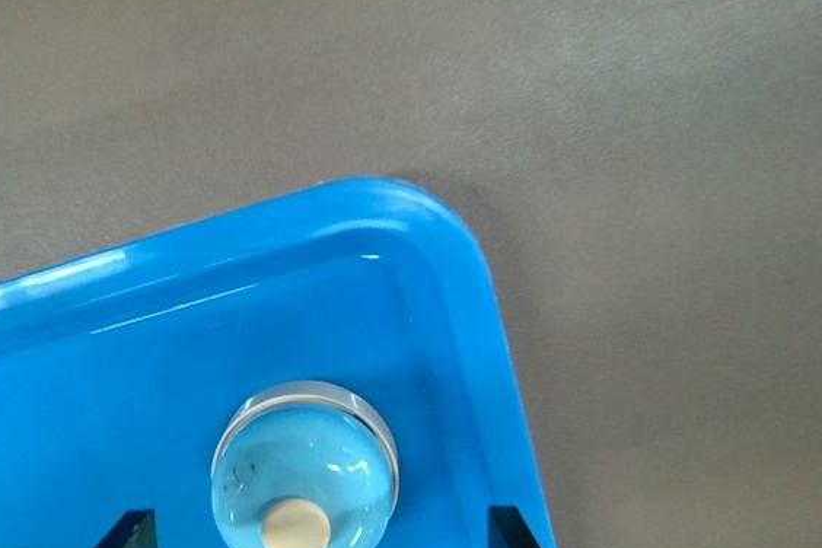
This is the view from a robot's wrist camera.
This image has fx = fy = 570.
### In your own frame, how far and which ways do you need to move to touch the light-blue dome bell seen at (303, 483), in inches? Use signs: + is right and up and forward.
[-0.2, 0.4, 0.1]

